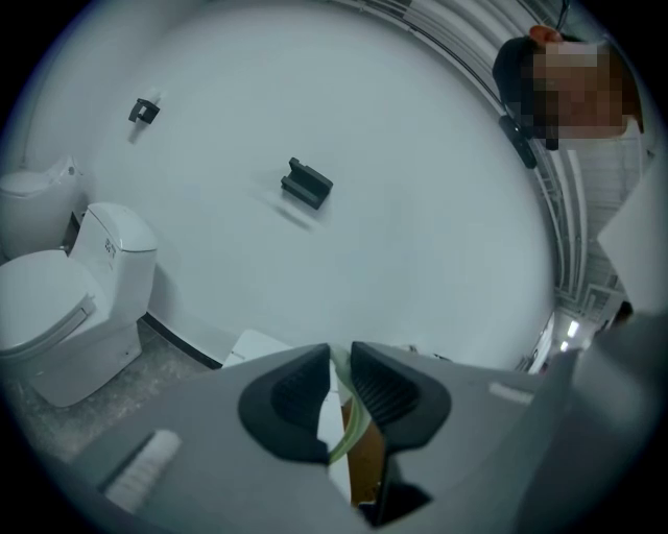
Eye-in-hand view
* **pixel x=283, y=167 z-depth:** 54.0cm
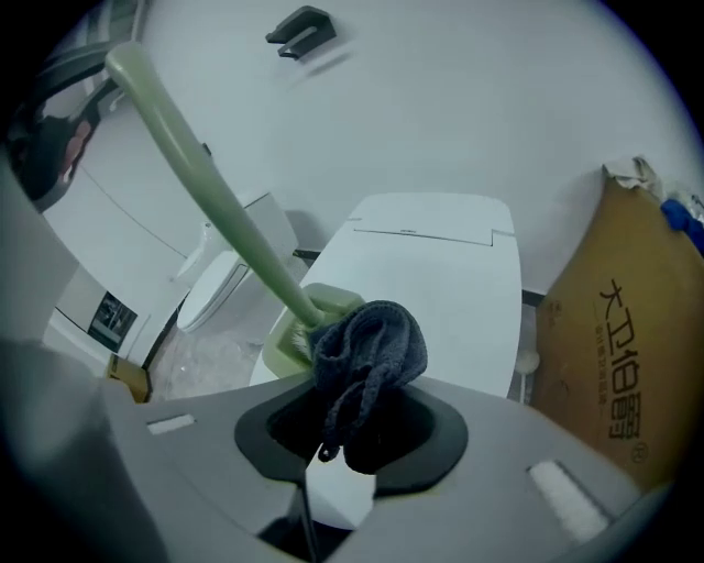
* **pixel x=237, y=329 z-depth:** 73.7cm
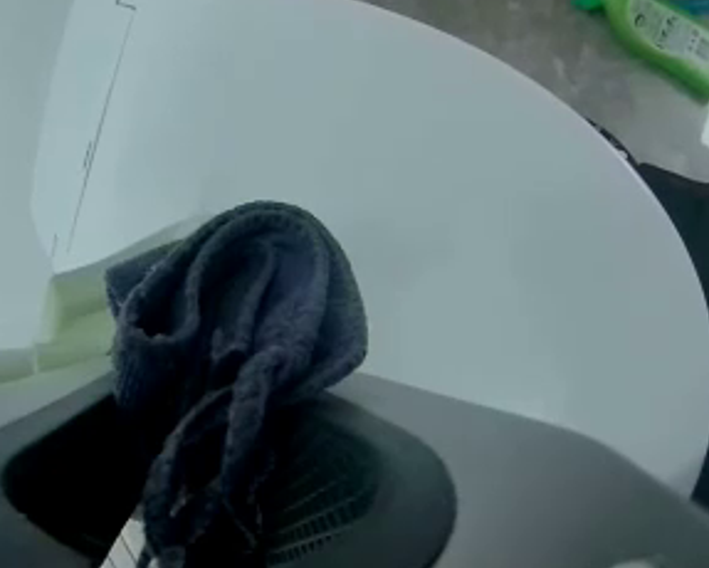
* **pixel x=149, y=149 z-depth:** 25.4cm
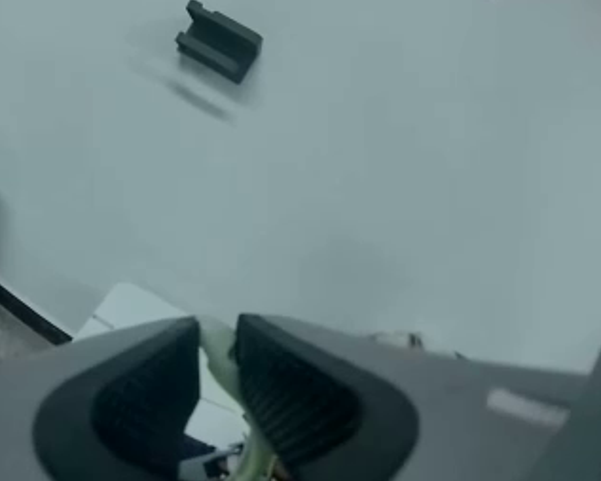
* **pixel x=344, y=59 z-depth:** 58.2cm
